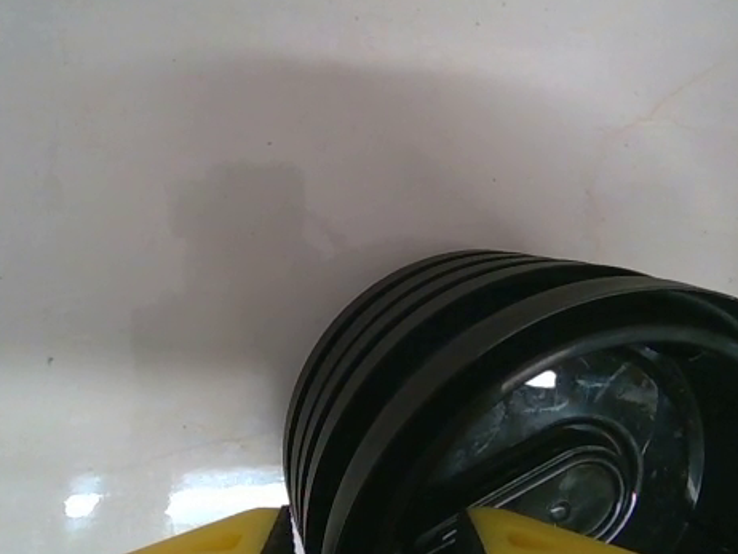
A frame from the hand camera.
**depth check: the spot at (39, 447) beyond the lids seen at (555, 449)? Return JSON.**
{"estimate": true}

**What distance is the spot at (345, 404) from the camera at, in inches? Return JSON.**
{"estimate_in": 3.9}

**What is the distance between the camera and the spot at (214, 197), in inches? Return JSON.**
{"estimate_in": 5.7}

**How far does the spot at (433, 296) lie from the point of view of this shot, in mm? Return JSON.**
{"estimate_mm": 109}

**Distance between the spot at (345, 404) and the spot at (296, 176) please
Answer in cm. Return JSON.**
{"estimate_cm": 6.8}

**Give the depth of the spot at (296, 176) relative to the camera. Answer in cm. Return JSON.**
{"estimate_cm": 14.8}

